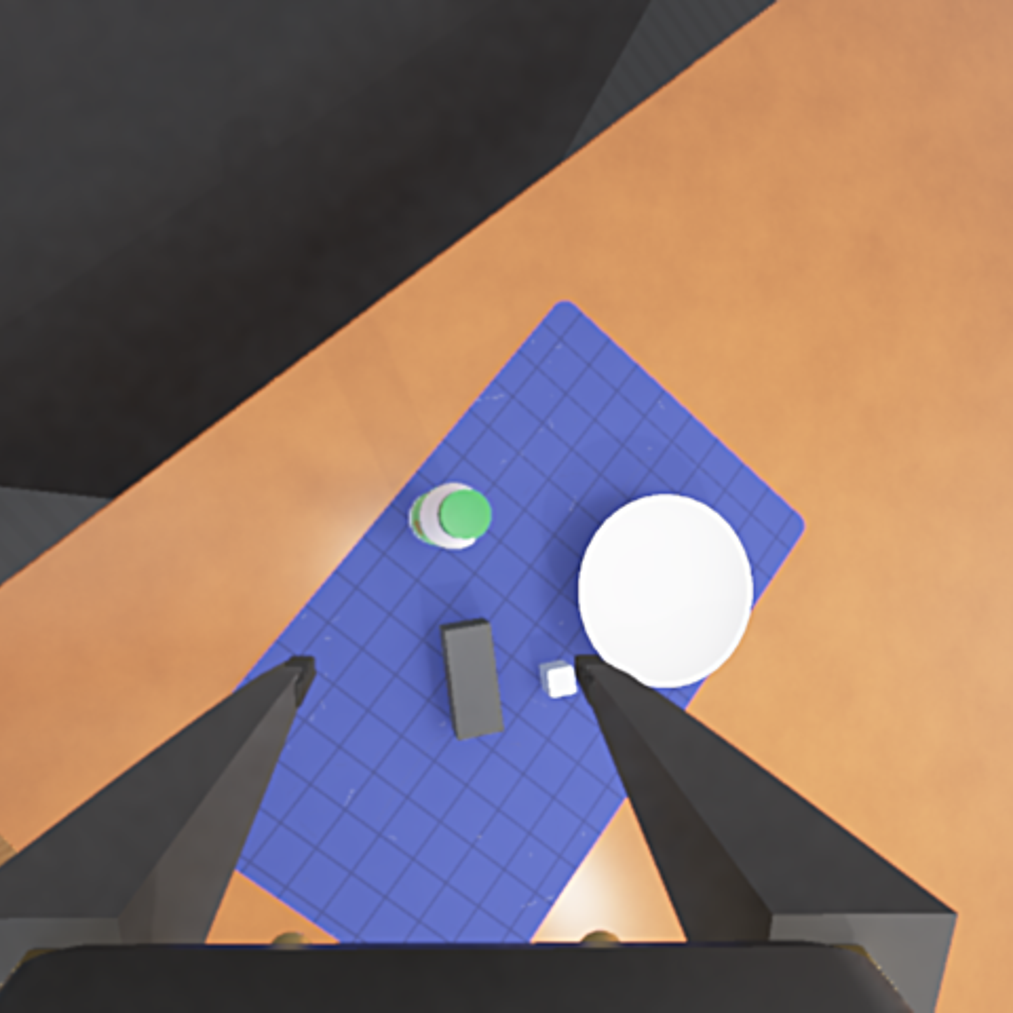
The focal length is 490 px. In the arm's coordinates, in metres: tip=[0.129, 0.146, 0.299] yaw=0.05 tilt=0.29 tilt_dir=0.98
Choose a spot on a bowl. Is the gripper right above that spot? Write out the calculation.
Bowl: pixel (665, 589)
Going straight down, the gripper lands at: (389, 577)
Gap right in the picture ~ 0.243 m
Gap up in the picture ~ -0.015 m
Picture right, in the arm's axes = (cos(yaw), sin(yaw)) = (cos(0.05), sin(0.05)) = (0.999, 0.050)
Picture up, in the arm's axes = (-sin(yaw), cos(yaw)) = (-0.050, 0.999)
Move = gap right * picture right + gap up * picture up = 0.243 * (0.999, 0.050) + (-0.015) * (-0.050, 0.999) = (0.244, -0.003) m
New position = tip + move = (0.129, 0.146) + (0.244, -0.003) = (0.373, 0.143) m
Distance to move = sqrt(0.244**2 + (-0.003)**2) = 0.244 m
Lined up (within 0.02 m)? 0.244 >= 0.02, so no
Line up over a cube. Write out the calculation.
Cube: pixel (558, 678)
Going straight down, the gripper lands at: (389, 577)
Gap right in the picture ~ 0.134 m
Gap up in the picture ~ -0.081 m
Picture right, in the arm's axes = (cos(yaw), sin(yaw)) = (cos(0.05), sin(0.05)) = (0.999, 0.050)
Picture up, in the arm's axes = (-sin(yaw), cos(yaw)) = (-0.050, 0.999)
Move = gap right * picture right + gap up * picture up = 0.134 * (0.999, 0.050) + (-0.081) * (-0.050, 0.999) = (0.138, -0.074) m
New position = tip + move = (0.129, 0.146) + (0.138, -0.074) = (0.267, 0.072) m
Distance to move = sqrt(0.138**2 + (-0.074)**2) = 0.157 m
Already lined up (within 0.02 m)? 0.157 >= 0.02, so no
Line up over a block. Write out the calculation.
Block: pixel (471, 678)
Going straight down, the gripper lands at: (389, 577)
Gap right in the picture ~ 0.061 m
Gap up in the picture ~ -0.076 m
Picture right, in the arm's axes = (cos(yaw), sin(yaw)) = (cos(0.05), sin(0.05)) = (0.999, 0.050)
Picture up, in the arm's axes = (-sin(yaw), cos(yaw)) = (-0.050, 0.999)
Move = gap right * picture right + gap up * picture up = 0.061 * (0.999, 0.050) + (-0.076) * (-0.050, 0.999) = (0.065, -0.073) m
New position = tip + move = (0.129, 0.146) + (0.065, -0.073) = (0.194, 0.073) m
Distance to move = sqrt(0.065**2 + (-0.073)**2) = 0.098 m
Already lined up (within 0.02 m)? 0.098 >= 0.02, so no
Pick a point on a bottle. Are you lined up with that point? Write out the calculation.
Bottle: pixel (452, 513)
Going straight down, the gripper lands at: (389, 577)
Gap right in the picture ~ 0.029 m
Gap up in the picture ~ 0.049 m
Picture right, in the arm's axes = (cos(yaw), sin(yaw)) = (cos(0.05), sin(0.05)) = (0.999, 0.050)
Picture up, in the arm's axes = (-sin(yaw), cos(yaw)) = (-0.050, 0.999)
Move = gap right * picture right + gap up * picture up = 0.029 * (0.999, 0.050) + 0.049 * (-0.050, 0.999) = (0.027, 0.050) m
New position = tip + move = (0.129, 0.146) + (0.027, 0.050) = (0.156, 0.196) m
Distance to move = sqrt(0.027**2 + 0.050**2) = 0.057 m
Lined up (within 0.02 m)? 0.057 >= 0.02, so no
